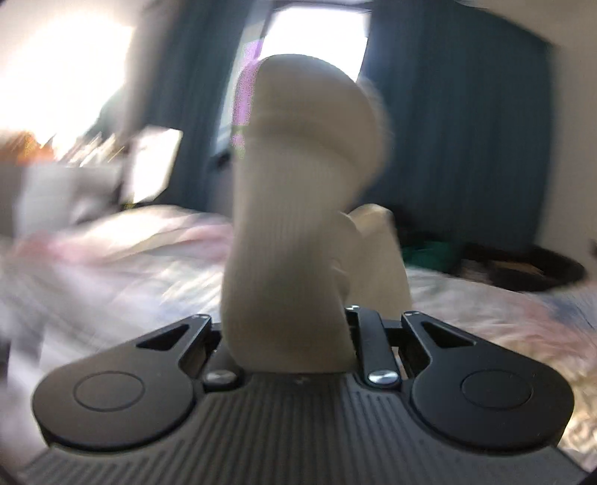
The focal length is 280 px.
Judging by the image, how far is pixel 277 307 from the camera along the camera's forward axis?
0.066 m

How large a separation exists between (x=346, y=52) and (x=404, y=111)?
60.8 cm

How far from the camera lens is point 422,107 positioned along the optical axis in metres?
1.381

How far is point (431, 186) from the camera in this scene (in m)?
1.426

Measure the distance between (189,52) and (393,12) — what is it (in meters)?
1.544

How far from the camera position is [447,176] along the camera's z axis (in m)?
1.392

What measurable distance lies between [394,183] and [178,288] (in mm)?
1319

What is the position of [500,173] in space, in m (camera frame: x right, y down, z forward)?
(1.135, -0.367, 1.284)

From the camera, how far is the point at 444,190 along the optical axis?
140.6 centimetres

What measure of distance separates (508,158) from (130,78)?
8.810 feet

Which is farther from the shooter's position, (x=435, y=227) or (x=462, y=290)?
(x=435, y=227)

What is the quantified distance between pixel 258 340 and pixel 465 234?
162.7 centimetres

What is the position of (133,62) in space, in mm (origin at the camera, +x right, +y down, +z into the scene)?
(-1331, -1361, 1546)

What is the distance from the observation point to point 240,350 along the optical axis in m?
0.065

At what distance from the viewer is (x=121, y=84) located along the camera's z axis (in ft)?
5.035

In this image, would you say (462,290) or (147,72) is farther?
(147,72)

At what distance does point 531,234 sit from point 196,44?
8.868 ft

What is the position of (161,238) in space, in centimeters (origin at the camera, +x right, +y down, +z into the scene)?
(-32.7, 0.4, 57.8)

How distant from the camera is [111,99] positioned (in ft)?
4.806

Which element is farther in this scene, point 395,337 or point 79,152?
point 79,152

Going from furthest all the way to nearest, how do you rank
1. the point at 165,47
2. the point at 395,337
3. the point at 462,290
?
the point at 165,47
the point at 462,290
the point at 395,337

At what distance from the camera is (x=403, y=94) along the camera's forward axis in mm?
1400

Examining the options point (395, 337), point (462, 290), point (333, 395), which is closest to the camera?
point (333, 395)
